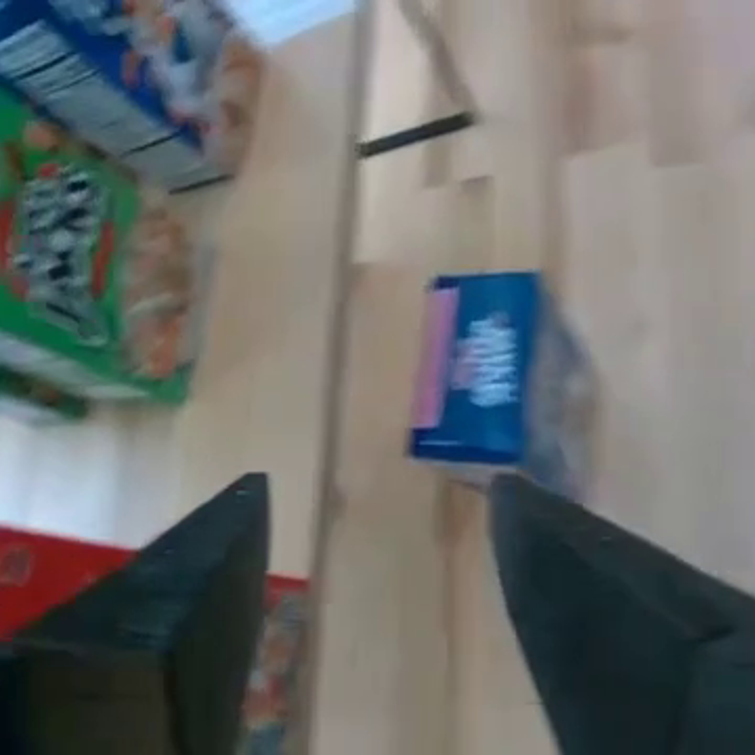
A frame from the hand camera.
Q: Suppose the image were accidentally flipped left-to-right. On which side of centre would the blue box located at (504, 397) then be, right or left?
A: left
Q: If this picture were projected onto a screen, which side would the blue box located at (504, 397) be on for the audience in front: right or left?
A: right
